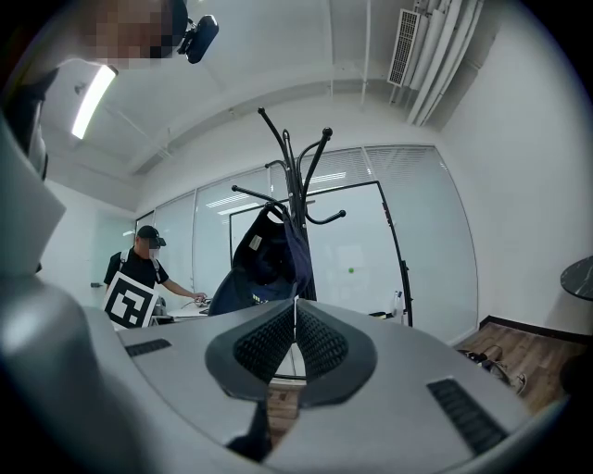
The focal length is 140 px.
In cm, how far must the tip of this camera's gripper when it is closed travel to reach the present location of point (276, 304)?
1.2

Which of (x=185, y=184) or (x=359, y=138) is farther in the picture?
(x=185, y=184)

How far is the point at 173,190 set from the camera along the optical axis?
1806 millimetres

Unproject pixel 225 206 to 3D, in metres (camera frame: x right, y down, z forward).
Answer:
(-0.841, -0.313, 1.523)

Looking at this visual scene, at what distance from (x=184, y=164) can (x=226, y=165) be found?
103.4 centimetres

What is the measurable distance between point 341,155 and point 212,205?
163.2 cm

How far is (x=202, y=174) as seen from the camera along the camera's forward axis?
1718 mm

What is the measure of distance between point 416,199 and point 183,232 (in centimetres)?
284.7

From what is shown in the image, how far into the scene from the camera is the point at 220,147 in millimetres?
1756

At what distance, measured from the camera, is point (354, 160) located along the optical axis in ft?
4.484

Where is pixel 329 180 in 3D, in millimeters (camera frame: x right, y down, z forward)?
(329, -552, 1371)

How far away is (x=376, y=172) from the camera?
1.317 m

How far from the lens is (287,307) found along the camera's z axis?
0.312 feet

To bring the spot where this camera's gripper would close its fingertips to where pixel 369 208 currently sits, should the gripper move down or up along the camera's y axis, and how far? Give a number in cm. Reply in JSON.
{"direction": "up", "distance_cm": 21.9}

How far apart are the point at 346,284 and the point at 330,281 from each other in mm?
105

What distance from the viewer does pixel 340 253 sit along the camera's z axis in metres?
0.860

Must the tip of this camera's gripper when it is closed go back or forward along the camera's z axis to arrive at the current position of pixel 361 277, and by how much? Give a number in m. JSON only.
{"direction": "forward", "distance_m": 0.694}

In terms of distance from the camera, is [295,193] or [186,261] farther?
[186,261]

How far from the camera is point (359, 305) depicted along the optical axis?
0.764m

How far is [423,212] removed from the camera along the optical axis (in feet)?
3.847

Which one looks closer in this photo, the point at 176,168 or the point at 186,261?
the point at 186,261

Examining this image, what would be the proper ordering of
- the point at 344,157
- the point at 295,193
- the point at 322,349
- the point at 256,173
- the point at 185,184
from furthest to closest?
the point at 185,184 > the point at 256,173 > the point at 344,157 > the point at 295,193 > the point at 322,349

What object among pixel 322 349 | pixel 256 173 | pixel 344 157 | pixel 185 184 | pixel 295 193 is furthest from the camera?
pixel 185 184

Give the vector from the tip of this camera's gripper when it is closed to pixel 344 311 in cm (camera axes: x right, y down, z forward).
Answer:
(3.9, 0.0, -2.1)

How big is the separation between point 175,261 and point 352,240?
84.70 inches

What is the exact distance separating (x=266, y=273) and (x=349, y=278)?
686 mm

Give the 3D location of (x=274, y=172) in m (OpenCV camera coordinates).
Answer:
(-0.256, -0.688, 1.495)
